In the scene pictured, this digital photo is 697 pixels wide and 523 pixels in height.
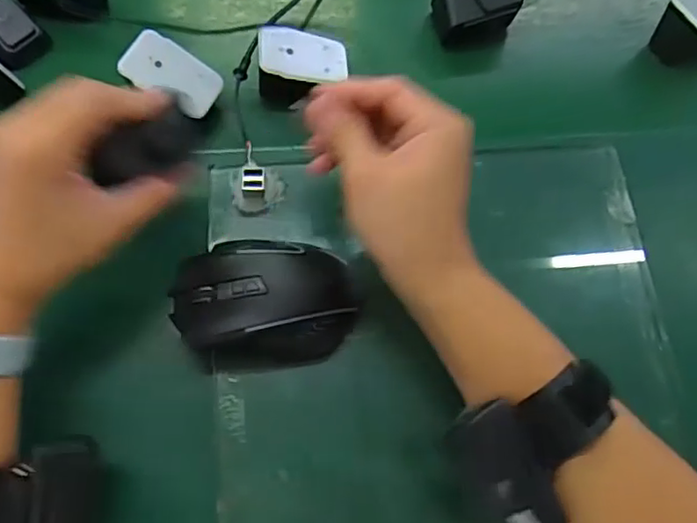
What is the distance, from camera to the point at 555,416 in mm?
326

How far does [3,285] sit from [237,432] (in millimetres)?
162

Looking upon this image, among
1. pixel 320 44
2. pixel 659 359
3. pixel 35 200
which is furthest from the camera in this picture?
pixel 320 44

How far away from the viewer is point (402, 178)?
351 millimetres

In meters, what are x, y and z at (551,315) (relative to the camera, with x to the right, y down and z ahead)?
(0.147, 0.039, 0.461)

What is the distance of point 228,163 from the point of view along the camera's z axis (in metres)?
0.443

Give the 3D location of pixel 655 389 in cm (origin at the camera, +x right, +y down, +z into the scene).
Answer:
(19.8, 8.3, 41.5)

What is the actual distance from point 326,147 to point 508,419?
0.183 metres

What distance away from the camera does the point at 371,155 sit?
0.357 metres

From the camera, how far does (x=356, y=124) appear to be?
0.363 metres

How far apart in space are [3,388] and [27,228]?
8.5cm

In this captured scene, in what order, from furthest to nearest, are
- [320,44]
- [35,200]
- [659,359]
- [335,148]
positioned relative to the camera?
[320,44], [659,359], [335,148], [35,200]

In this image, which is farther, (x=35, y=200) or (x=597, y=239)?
(x=597, y=239)

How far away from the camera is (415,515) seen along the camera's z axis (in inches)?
15.15

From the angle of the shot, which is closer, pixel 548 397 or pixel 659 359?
pixel 548 397

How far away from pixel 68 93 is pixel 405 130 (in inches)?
7.10

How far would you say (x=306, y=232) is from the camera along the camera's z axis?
438mm

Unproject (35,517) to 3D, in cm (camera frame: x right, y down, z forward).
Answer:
(-16.5, 13.5, 32.4)

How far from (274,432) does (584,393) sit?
0.607 feet

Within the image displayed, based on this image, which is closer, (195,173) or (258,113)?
(195,173)

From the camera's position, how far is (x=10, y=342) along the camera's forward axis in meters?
0.318

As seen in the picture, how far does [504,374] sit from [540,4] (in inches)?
14.04

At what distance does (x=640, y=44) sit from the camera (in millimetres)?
542
